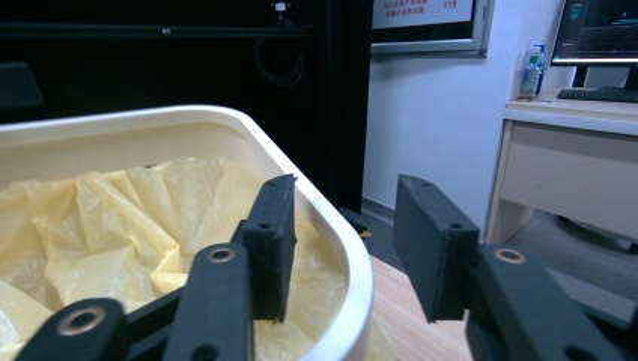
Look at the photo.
* **distance camera to pixel (435, 136):** 61.1 inches
* **depth reading for pixel (524, 23):** 47.0 inches
* **pixel (589, 215) camera distance:** 47.1 inches
